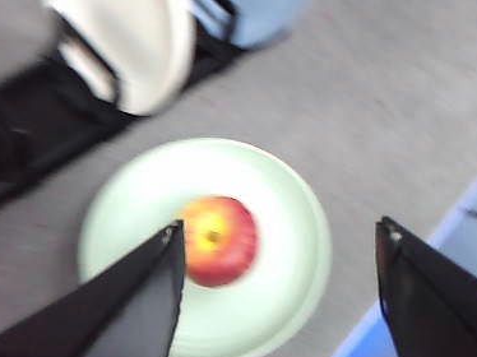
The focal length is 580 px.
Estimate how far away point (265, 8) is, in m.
0.585
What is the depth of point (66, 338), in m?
0.082
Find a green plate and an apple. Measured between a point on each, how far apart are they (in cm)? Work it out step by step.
Green plate: pixel (234, 324), depth ≈ 46.8 cm
Apple: pixel (218, 226), depth ≈ 45.0 cm
Difference across the image ≈ 8.3 cm
Depth difference = 46.8 - 45.0 = 1.8 cm
Total distance = √(difference across the image² + depth difference²) = √(8.3² + 1.8²) = 8.5 cm
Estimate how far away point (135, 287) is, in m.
0.098
